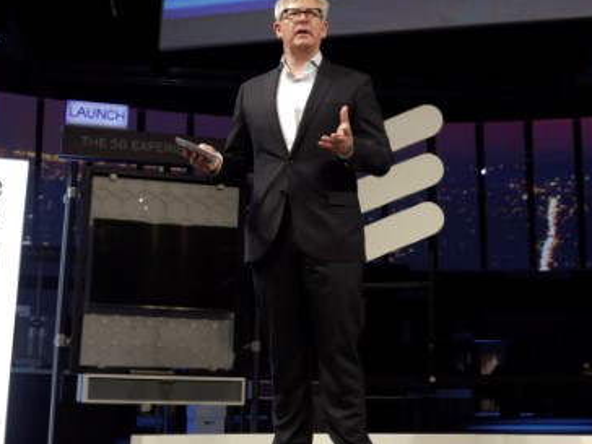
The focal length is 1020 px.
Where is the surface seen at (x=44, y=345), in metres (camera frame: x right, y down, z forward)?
(-2.23, 1.09, 9.63)

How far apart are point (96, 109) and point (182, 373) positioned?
10.0 metres

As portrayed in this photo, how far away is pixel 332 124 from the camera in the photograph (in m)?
2.62

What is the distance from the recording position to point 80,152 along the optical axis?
181 inches

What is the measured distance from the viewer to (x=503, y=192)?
15.6 meters

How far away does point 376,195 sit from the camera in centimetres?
491

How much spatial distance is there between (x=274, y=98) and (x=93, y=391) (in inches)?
89.5

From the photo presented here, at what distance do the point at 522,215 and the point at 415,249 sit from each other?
190 cm

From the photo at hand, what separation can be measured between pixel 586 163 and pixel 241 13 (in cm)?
1054

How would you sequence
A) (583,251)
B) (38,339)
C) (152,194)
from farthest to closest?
(583,251) > (38,339) > (152,194)

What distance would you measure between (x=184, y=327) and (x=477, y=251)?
1130 centimetres

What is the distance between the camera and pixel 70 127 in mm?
4590

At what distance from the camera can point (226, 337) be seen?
4.79m

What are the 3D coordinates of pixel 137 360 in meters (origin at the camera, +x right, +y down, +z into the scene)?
(-0.68, 0.60, 4.65)

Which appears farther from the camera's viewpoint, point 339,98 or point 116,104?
point 116,104

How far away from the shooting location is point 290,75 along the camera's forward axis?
2.71 metres

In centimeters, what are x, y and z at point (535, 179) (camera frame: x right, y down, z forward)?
(372, -64, 1553)

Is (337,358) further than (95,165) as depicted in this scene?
No

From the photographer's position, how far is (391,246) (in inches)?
188

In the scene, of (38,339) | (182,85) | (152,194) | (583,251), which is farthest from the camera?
(583,251)

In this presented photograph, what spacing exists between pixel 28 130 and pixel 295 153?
13451 mm

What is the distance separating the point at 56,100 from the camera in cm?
1553
